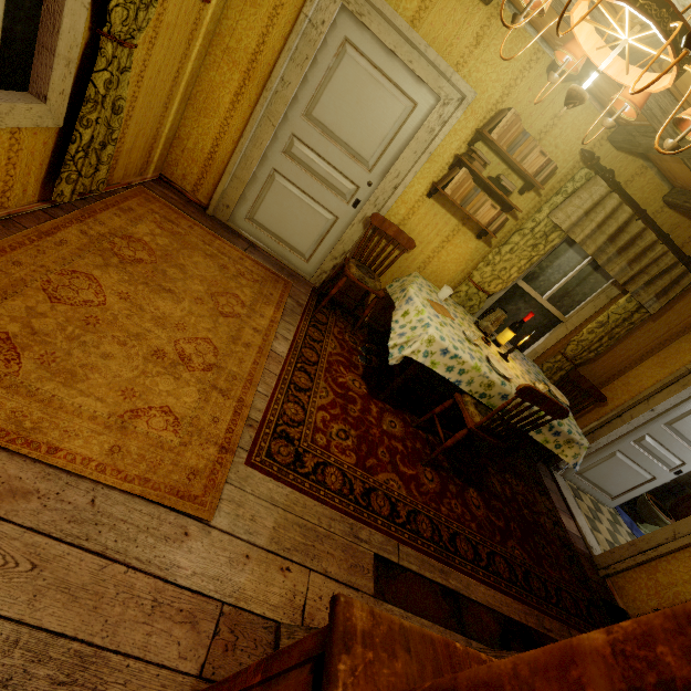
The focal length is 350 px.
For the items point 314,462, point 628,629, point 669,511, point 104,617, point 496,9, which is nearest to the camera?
point 628,629

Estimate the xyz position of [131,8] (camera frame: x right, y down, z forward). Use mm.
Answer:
(-1137, -1788, 1859)

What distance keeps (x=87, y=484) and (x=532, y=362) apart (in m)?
4.33

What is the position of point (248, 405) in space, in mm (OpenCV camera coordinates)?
(-621, 380, 2262)

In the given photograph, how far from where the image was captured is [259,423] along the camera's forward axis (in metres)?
2.22

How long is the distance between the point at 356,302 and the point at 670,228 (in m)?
3.22

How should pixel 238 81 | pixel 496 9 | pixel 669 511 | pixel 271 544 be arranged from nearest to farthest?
pixel 271 544, pixel 496 9, pixel 238 81, pixel 669 511

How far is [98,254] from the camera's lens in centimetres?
237

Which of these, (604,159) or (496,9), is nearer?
(496,9)

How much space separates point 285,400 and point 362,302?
1778 mm

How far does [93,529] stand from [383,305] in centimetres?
339

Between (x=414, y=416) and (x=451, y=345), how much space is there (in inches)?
37.5

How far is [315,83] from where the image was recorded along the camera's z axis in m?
3.14

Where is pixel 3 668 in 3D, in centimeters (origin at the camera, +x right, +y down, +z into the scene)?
(-100, 94, 104)

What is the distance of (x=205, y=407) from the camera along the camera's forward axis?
6.74ft

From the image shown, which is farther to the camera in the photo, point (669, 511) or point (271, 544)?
point (669, 511)

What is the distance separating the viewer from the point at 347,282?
408cm

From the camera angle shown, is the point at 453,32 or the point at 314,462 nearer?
the point at 314,462

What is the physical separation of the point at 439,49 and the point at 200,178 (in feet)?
8.12

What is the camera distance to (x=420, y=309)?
3012mm

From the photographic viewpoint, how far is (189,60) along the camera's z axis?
114 inches

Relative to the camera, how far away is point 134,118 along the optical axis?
106 inches

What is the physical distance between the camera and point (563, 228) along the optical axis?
133 inches
